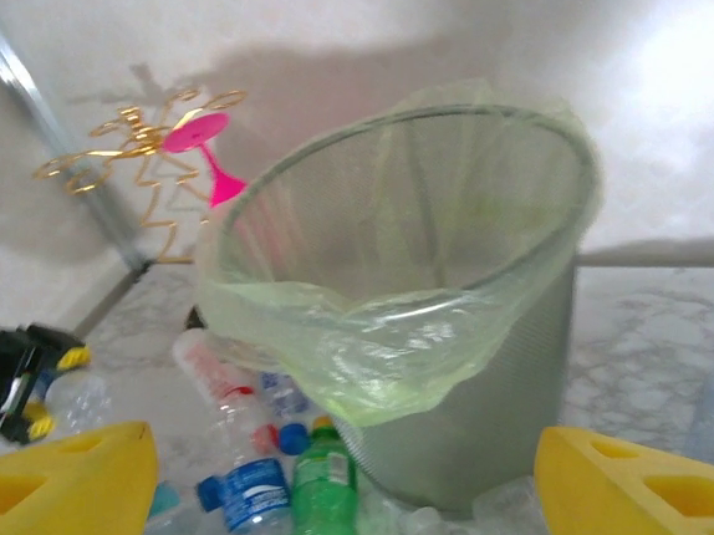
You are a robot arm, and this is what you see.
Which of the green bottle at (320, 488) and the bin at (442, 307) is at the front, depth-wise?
the bin

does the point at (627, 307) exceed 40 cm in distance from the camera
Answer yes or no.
yes

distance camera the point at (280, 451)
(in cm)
about 50.6 cm

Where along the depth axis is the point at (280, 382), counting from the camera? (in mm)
about 536 mm

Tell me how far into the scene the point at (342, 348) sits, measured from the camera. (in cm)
about 24.8 cm

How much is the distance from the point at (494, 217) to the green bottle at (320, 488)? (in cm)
about 28.9 cm

